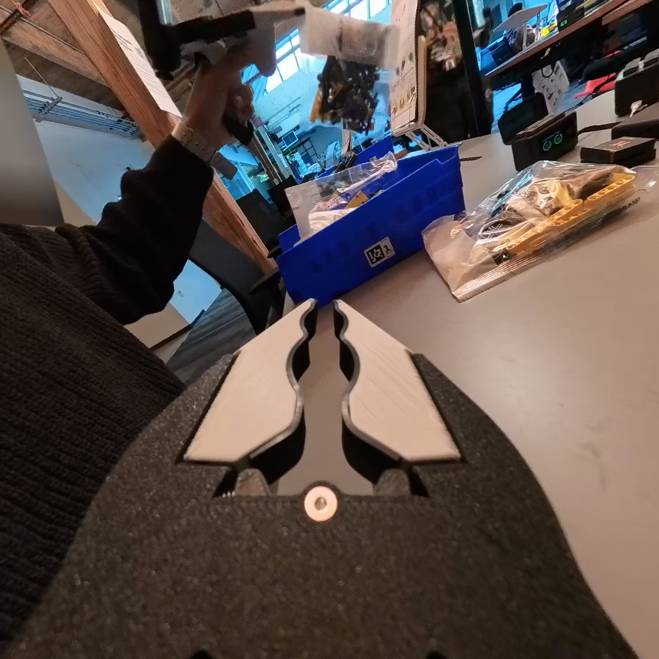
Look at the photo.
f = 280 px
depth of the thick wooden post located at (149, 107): 1.434 metres
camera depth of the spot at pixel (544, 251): 0.261 metres
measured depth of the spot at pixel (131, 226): 0.414 metres
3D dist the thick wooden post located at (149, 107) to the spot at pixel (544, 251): 1.956 metres
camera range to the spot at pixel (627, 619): 0.096 metres
